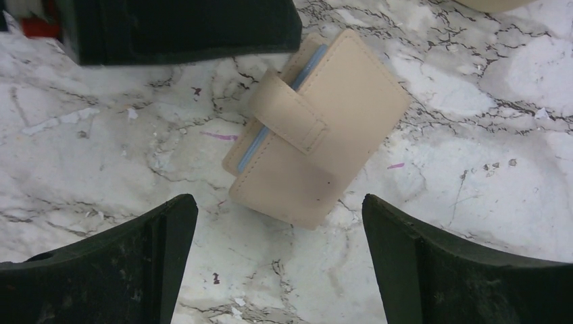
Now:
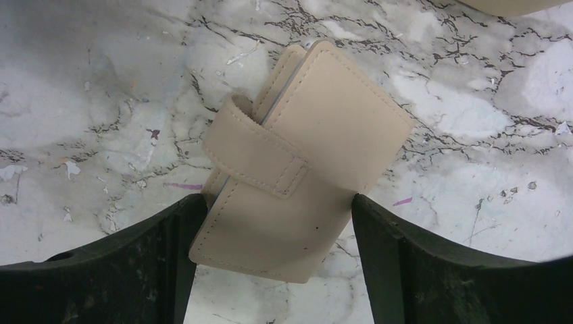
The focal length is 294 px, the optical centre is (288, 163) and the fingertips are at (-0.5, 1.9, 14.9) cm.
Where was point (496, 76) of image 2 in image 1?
[482, 63]
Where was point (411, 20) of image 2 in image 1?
[410, 12]
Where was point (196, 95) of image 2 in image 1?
[232, 62]
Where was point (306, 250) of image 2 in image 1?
[318, 201]
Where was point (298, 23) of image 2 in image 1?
[317, 10]
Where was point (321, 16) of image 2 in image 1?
[336, 5]
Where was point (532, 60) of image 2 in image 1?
[514, 52]
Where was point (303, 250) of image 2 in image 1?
[316, 201]
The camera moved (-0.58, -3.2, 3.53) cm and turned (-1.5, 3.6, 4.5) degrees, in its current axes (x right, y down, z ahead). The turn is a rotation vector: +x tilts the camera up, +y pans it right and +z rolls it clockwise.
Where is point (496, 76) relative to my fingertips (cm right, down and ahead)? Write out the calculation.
In image 1: (482, 63)
Lens distortion: small
With the camera's turn undone = (482, 63) rotated by (1.5, -3.6, -4.5) degrees = (450, 44)
Parallax in x = 450 - 496 = -46 px
Pixels from centre = 450 - 288 = 162 px
Depth = (focal length * move right - pixels from centre * move ahead) / parallax = (294 * (-0.58) - 162 * 3.53) / (-46) = (-170.52 - 571.86) / (-46) = -742.38 / (-46) = 16.1 cm
Right of the camera ≈ 11.5 cm
Down from the camera ≈ -4.9 cm
From the fingertips = (right, down, depth) - fingertips = (11.5, -4.9, 16.1) - (-0.5, 1.9, 14.9) = (12.0, -6.8, 1.2) cm
Between the fingers? no
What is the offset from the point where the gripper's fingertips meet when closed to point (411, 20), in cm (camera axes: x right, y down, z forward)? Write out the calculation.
In image 1: (410, 12)
Lens distortion: small
With the camera's turn undone = (410, 12) rotated by (1.5, -3.6, -4.5) degrees = (378, -3)
Parallax in x = 378 - 411 = -33 px
Pixels from centre = 378 - 288 = 90 px
Depth = (focal length * move right - pixels from centre * move ahead) / parallax = (294 * (-0.58) - 90 * 3.53) / (-33) = (-170.52 - 317.7) / (-33) = -488.22 / (-33) = 14.8 cm
Right of the camera = (x - centre x) * depth / focal length = (411 - 288) * 14.8 / 294 = 6.2 cm
Down from the camera = (y - centre y) * depth / focal length = (20 - 163) * 14.8 / 294 = -7.2 cm
From the fingertips = (right, down, depth) - fingertips = (6.2, -7.2, 14.8) - (-0.5, 1.9, 14.9) = (6.7, -9.1, -0.1) cm
Between the fingers? no
